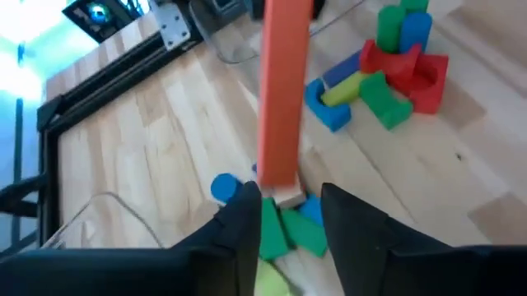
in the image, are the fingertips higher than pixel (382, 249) Yes.
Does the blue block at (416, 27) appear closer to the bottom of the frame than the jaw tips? No.
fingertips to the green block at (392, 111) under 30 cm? Yes.
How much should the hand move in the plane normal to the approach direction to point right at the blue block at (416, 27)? Go 15.3 cm right and 8.4 cm up.
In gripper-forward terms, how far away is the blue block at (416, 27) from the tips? 22.1 cm along the approach axis.
